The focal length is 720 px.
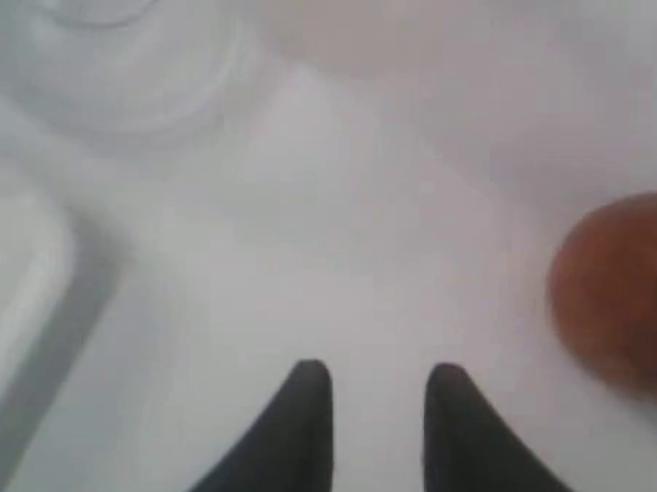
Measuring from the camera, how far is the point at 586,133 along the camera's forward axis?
289mm

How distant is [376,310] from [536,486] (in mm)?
183

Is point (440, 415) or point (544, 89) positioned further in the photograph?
point (544, 89)

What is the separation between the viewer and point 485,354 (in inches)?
10.54

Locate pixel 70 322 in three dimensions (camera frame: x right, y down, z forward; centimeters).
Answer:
(-8.4, 2.5, 24.3)

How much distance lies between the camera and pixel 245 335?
25.3cm

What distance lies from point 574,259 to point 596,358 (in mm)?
34

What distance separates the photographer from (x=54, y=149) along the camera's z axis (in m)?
0.249

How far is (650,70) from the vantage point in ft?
0.982

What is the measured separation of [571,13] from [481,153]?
0.076 m

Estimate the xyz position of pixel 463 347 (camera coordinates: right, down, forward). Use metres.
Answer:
(0.051, 0.038, 0.267)

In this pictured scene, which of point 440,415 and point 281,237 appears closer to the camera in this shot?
point 440,415

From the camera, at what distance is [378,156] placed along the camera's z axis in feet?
0.888

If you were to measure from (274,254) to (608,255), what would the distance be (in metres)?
0.114

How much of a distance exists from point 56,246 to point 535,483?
7.79 inches

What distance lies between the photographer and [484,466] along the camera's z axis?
3.30 inches

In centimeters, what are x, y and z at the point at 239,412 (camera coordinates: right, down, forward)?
(-3.0, 5.7, 24.9)

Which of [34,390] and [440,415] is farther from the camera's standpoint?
[34,390]

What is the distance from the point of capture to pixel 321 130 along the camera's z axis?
26.8cm

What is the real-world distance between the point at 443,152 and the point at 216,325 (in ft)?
0.354

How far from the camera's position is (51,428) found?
0.239 metres
